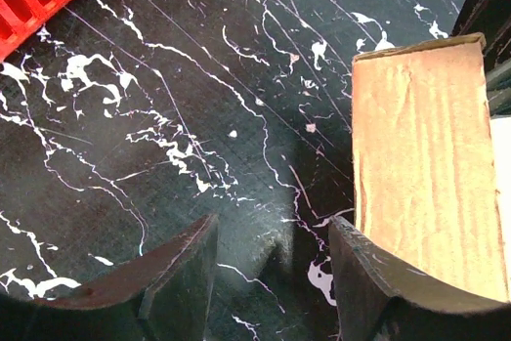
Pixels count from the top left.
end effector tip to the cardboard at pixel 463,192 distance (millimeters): 70
